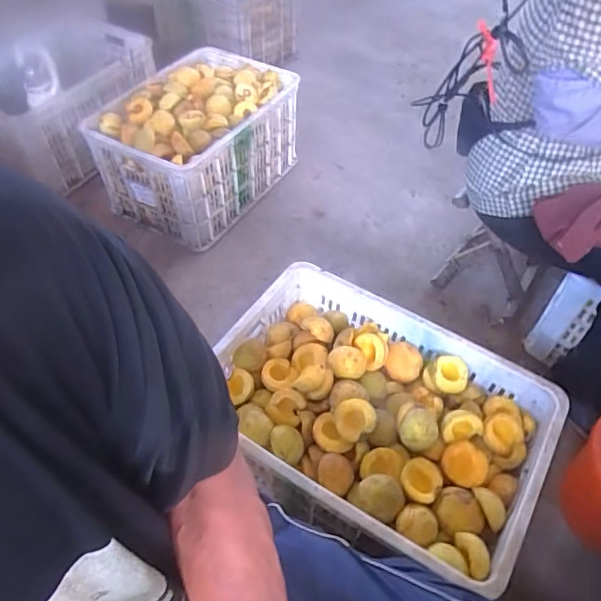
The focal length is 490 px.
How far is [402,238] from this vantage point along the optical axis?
1373mm

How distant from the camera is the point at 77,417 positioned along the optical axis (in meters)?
0.243

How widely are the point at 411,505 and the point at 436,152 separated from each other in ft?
3.891

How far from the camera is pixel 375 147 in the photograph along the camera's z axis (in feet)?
5.299

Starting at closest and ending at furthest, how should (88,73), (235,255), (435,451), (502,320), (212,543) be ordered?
(212,543) → (435,451) → (502,320) → (235,255) → (88,73)

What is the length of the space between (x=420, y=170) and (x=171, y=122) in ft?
2.482

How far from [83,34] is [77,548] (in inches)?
67.12

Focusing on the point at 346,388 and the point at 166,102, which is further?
the point at 166,102

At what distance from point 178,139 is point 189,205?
0.510 feet

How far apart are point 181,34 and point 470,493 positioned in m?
1.907

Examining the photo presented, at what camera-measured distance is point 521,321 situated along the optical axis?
1190 millimetres

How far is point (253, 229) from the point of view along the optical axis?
4.556 feet

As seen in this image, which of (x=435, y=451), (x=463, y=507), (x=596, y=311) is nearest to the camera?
(x=463, y=507)

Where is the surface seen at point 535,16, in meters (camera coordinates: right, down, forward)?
(0.360, -0.434, 0.754)

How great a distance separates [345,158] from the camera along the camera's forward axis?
1571 millimetres

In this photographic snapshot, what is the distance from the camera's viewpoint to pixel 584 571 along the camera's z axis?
0.838m

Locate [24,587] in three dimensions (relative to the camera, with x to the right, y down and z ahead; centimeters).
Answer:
(-14.0, 14.5, 24.9)

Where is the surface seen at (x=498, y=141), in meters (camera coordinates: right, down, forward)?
(0.365, -0.294, 0.906)

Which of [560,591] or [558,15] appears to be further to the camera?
[560,591]

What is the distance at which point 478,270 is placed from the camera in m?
1.271

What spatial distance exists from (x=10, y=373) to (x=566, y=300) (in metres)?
1.033

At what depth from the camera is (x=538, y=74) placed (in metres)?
0.753

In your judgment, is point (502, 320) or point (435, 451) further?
point (502, 320)
